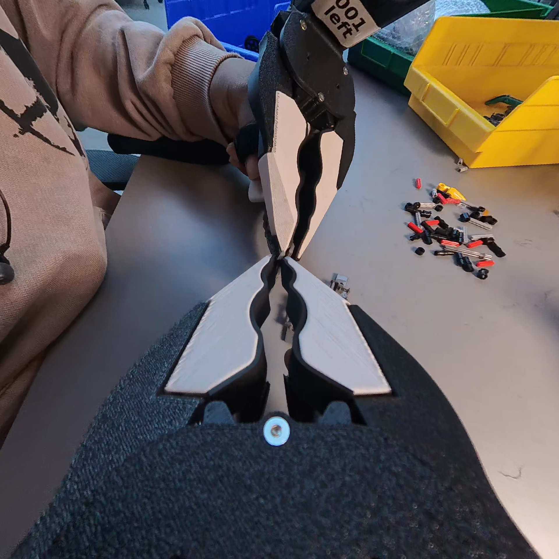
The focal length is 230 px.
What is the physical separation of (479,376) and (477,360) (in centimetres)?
1.2

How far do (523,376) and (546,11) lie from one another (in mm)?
669

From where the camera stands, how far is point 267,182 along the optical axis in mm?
148

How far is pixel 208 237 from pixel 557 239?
0.367 m

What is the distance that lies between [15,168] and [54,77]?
17.2 centimetres

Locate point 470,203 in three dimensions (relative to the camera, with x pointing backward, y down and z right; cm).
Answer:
(-27.6, -9.0, 22.5)

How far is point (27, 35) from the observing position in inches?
8.38

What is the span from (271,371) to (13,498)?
149mm

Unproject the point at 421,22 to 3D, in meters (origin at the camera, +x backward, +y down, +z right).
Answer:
(-0.368, -0.403, 0.223)

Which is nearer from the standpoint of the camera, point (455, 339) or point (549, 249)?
point (455, 339)

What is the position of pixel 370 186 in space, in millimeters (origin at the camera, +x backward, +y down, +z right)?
(-283, -112, 110)

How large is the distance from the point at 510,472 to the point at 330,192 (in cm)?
21.0

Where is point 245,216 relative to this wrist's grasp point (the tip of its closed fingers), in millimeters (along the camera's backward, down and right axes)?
(-92, -52, -35)

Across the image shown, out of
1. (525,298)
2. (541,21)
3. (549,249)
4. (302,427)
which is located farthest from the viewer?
(541,21)

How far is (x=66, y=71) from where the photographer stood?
9.33 inches

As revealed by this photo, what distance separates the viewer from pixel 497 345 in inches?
7.26

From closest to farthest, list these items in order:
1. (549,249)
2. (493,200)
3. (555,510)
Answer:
(555,510), (549,249), (493,200)

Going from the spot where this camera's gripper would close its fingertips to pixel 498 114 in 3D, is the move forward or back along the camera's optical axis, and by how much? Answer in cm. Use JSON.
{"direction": "forward", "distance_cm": 22.5}

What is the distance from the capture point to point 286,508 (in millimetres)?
41

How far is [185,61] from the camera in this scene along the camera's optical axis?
0.674 feet

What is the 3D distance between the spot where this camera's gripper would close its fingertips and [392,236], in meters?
0.149

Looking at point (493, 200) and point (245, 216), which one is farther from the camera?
point (493, 200)

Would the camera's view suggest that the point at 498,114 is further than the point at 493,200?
Yes

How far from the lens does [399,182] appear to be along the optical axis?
0.954 feet

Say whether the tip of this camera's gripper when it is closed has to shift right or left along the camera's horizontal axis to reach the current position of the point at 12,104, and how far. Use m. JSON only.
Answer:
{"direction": "left", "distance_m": 0.172}

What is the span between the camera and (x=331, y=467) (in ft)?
0.151

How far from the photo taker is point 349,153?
0.185 metres
